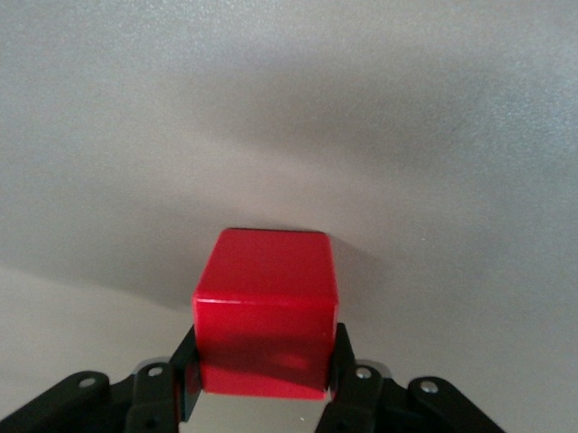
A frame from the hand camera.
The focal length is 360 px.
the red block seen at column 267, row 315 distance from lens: 12 cm.
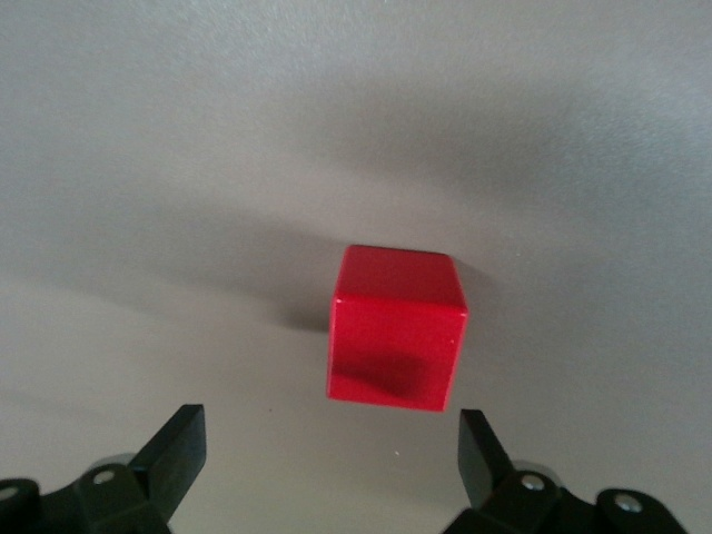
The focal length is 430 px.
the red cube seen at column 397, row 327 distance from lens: 16 cm.
